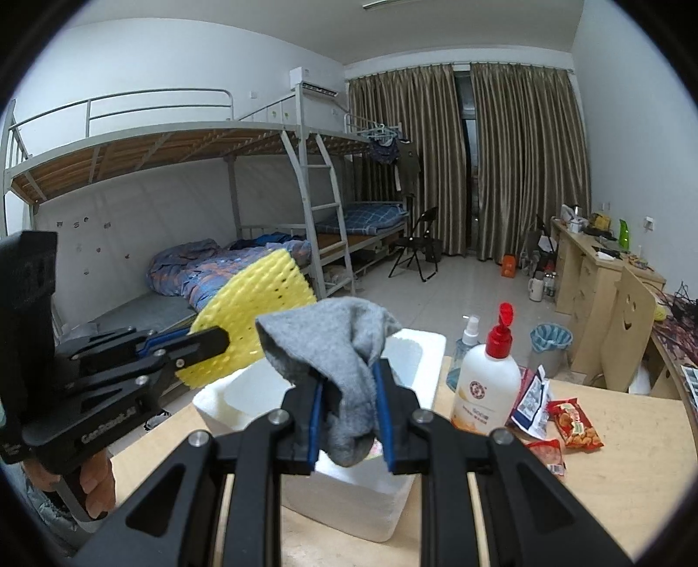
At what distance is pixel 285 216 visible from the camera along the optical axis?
9.476ft

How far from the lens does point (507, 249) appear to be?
9.527 feet

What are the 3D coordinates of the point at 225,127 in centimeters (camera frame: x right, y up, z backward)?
(-68.7, 94.4, -115.0)

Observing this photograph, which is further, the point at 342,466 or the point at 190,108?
the point at 190,108

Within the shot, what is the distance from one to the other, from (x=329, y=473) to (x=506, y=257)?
312.8 centimetres

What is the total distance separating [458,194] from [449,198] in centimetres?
14.1

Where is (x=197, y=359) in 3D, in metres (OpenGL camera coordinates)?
(-0.089, -0.037, -0.136)

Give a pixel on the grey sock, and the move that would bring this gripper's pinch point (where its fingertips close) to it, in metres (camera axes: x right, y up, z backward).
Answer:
[336, 344], offset (-0.007, 0.016, 0.018)

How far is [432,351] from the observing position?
23.4 cm

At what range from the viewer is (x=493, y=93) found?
2200mm

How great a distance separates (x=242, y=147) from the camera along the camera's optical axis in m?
1.877

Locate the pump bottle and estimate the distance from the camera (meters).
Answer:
(487,388), 0.244 meters

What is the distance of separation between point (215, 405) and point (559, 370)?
5.913 feet

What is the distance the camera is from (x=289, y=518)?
0.213m

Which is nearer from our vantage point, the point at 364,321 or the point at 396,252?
the point at 364,321

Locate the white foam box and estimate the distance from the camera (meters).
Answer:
(353, 502), 0.141 meters

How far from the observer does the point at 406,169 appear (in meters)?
2.999

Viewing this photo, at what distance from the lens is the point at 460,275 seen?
2771mm

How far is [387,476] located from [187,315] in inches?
57.91
